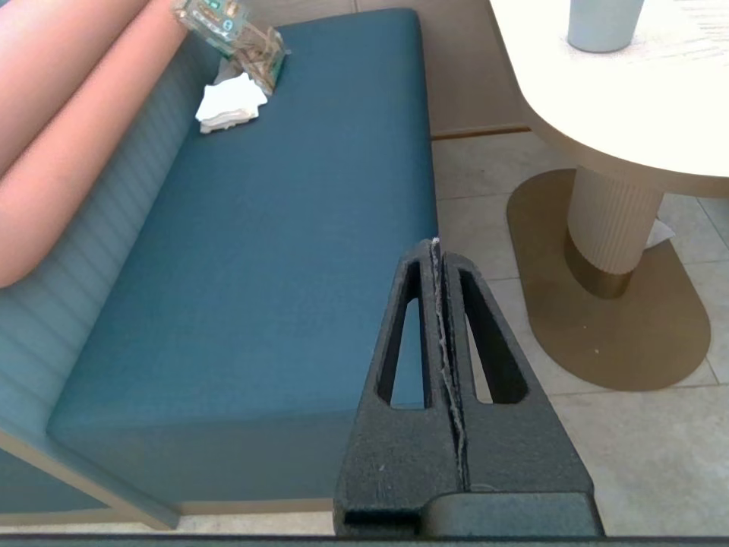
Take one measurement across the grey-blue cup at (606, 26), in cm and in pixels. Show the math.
Actual size ≈ 6.0 cm
Edges: (569, 26), (635, 26)
Size in the image = 635 − 569 = 66 px
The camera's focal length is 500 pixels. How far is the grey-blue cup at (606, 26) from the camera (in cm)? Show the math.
Depth = focal length × actual size ÷ size in the image = 500 × 6.0 ÷ 66 = 45.5 cm
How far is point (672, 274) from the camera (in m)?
1.192
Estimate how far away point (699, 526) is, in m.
0.853
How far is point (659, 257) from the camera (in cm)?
123.0
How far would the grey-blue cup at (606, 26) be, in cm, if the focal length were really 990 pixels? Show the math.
Depth = focal length × actual size ÷ size in the image = 990 × 6.0 ÷ 66 = 90.0 cm
